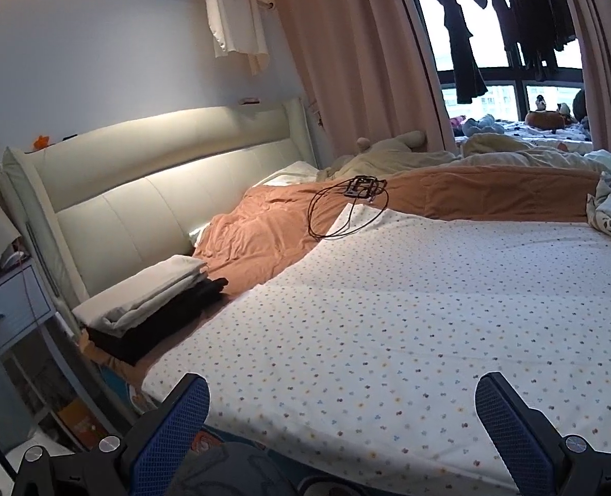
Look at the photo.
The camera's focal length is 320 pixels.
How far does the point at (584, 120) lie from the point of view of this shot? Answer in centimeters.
137.2 cm.

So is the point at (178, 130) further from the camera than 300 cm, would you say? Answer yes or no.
No.

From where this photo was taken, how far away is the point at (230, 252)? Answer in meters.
1.142 m.

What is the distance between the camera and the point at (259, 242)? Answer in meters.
1.128 m.

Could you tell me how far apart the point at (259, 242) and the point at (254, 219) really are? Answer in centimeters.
12.7 cm.

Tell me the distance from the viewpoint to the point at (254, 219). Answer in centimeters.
121.3 cm.

